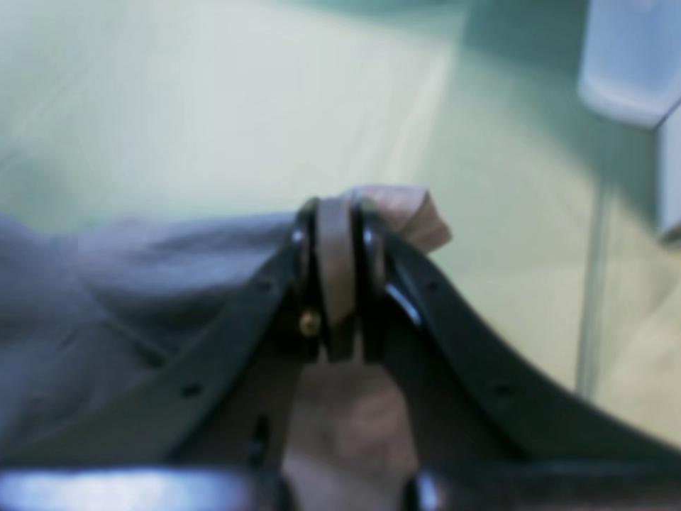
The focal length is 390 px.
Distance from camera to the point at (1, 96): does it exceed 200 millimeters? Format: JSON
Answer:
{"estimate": true}
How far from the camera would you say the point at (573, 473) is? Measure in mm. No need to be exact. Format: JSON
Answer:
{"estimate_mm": 37}
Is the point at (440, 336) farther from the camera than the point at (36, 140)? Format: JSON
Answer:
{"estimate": false}
